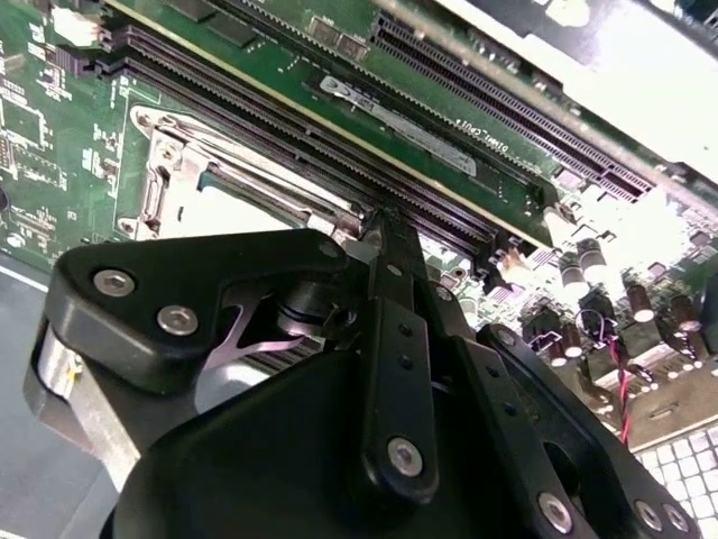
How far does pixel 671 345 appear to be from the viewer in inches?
6.14

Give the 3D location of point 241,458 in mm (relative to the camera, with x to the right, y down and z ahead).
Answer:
(-16, 27, 61)

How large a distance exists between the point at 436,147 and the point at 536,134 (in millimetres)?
27

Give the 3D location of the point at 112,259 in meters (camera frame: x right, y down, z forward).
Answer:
(-0.043, -0.001, 0.078)

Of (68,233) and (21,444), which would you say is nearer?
(21,444)

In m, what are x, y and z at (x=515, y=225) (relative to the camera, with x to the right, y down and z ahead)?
(0.042, -0.011, 0.117)

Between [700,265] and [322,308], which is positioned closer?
[322,308]

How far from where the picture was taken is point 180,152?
6.07 inches

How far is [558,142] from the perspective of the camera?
12.3cm

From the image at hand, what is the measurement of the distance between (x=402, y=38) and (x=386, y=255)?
5.7cm

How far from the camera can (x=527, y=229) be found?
0.118 m

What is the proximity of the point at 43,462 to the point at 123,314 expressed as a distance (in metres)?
0.163

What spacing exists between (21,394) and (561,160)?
9.21 inches

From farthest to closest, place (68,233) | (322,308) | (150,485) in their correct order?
(68,233)
(322,308)
(150,485)

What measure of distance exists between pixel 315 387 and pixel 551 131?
0.092 meters

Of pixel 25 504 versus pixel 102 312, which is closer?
pixel 102 312

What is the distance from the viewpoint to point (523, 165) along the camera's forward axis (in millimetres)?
139

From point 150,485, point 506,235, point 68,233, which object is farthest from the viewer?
point 68,233

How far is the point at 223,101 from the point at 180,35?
43mm

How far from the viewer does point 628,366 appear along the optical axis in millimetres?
165

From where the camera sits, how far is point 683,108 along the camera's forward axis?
5.5 cm

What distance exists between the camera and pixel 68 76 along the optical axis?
0.150m

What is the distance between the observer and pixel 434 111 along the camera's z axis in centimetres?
13.3
